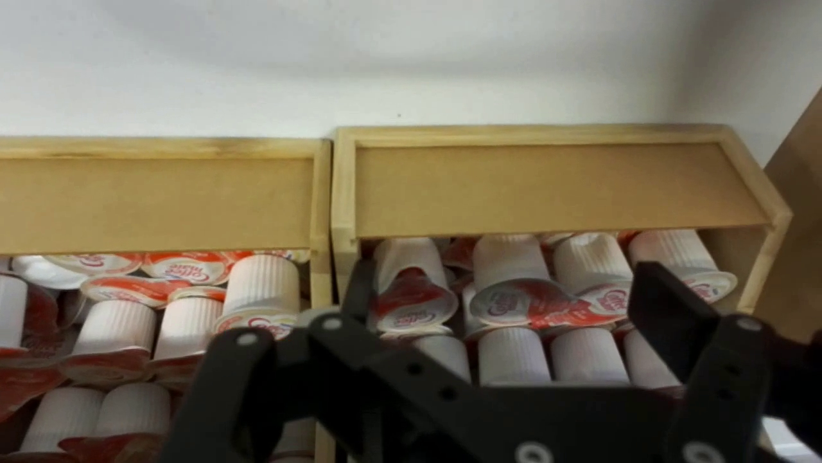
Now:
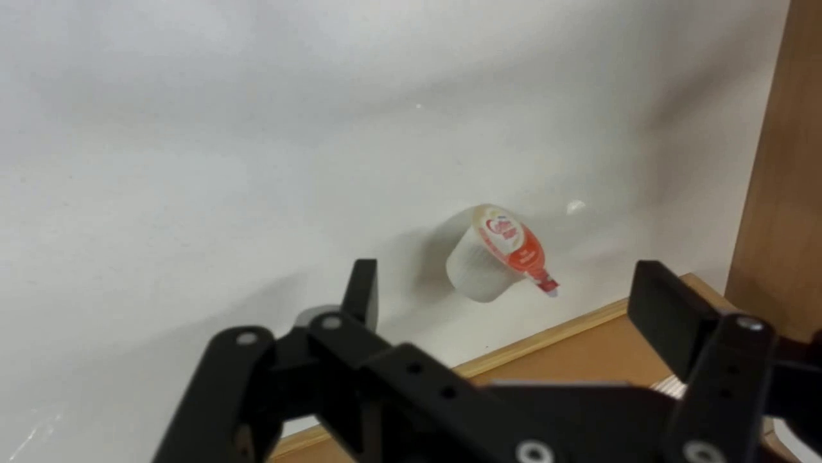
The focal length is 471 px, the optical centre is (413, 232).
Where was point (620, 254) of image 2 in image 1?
[642, 32]
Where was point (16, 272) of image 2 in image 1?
out of view
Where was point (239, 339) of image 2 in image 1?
on the gripper
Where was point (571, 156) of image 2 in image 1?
out of view
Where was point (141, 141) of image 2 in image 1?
out of view
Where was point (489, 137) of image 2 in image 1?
out of view
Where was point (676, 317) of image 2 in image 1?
on the gripper
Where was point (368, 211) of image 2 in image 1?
out of view
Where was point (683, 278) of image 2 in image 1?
[714, 126]
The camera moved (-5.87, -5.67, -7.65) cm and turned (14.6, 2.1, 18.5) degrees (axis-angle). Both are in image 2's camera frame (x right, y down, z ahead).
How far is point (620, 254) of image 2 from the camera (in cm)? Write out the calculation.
Same point in image 1: (642, 32)
Lens distortion: small
With the camera's turn undone = (642, 32) rotated by (-14.6, -2.1, -18.5) degrees = (554, 110)
Parallax in y = 110 - 254 = -144 px
Pixels from centre = 110 - 232 = -122 px
Depth = (focal length · move down - pixels from centre · move ahead) / parallax = (471 · (-5.67) - (-122) · (-7.65)) / (-144) = (-2670.57 - 933.3) / (-144) = -3603.87 / (-144) = 25.0 cm
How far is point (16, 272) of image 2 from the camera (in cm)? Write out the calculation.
Same point in image 1: out of view, so can't triangulate
Depth by eye ≈ 14.8 cm
